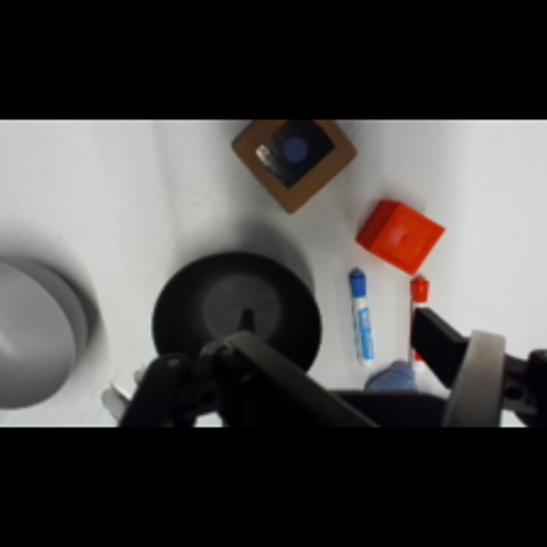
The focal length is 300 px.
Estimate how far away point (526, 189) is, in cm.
32.4
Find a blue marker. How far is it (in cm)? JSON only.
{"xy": [362, 311], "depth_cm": 34.9}
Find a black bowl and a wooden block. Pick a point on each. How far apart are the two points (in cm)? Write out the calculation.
Black bowl: pixel (218, 296), depth ≈ 35.2 cm
Wooden block: pixel (294, 159), depth ≈ 28.1 cm
Offset in the image plane ≈ 16.0 cm
Depth offset = 35.2 - 28.1 = 7.1 cm
Total distance = √(offset in the image plane² + depth offset²) = √(16.0² + 7.1²) = 17.5 cm
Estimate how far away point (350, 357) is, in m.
0.379
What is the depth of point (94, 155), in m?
0.313
